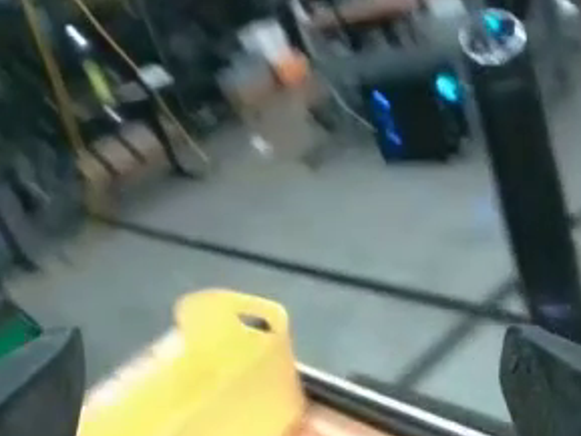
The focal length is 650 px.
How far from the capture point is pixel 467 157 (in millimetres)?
3355

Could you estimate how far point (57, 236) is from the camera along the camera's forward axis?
391.1 centimetres

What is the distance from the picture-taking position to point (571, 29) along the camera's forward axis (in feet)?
14.885

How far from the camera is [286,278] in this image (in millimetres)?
2845

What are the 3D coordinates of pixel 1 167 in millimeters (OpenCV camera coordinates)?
(-1578, -273, 3471)

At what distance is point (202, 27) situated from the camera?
4.342 m

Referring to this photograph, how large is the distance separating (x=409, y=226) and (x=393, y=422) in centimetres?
231.6

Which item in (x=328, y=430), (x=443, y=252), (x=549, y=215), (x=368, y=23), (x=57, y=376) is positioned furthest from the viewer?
(x=368, y=23)

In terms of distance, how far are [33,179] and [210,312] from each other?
10.295 ft

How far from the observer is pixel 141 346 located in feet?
8.889

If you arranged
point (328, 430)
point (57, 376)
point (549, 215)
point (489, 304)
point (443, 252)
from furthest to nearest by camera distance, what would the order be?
point (443, 252), point (489, 304), point (549, 215), point (328, 430), point (57, 376)

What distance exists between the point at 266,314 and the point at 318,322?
70.74 inches

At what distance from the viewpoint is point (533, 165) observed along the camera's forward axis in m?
1.376

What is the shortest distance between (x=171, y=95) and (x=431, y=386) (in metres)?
2.915

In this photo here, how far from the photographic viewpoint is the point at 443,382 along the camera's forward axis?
191.9cm

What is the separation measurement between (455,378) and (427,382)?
8.1 centimetres

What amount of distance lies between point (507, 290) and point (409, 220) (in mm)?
774

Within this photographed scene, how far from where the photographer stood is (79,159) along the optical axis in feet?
12.610

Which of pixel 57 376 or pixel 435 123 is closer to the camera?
pixel 57 376

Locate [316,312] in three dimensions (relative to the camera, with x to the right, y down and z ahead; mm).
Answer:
(95, 363, 2506)

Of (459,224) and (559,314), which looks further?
(459,224)

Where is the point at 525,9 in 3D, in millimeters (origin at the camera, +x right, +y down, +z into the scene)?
(1238, -1104, 3600)

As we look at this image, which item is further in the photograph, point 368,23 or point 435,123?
point 368,23
